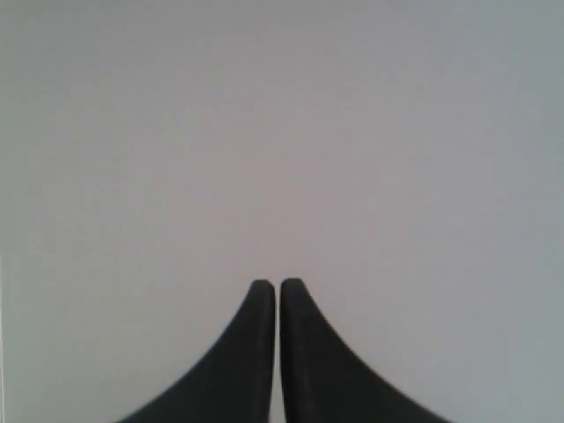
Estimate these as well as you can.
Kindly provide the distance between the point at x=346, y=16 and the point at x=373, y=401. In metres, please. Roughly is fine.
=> Roughly 0.34 metres in a straight line.
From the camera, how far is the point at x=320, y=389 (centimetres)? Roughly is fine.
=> Looks like 7 centimetres.
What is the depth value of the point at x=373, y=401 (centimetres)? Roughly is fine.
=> 6 centimetres from the camera.
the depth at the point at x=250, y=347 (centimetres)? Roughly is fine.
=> 8 centimetres, roughly.
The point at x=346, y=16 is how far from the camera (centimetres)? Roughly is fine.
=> The point at x=346, y=16 sits about 35 centimetres away.
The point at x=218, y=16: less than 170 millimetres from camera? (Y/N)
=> N.
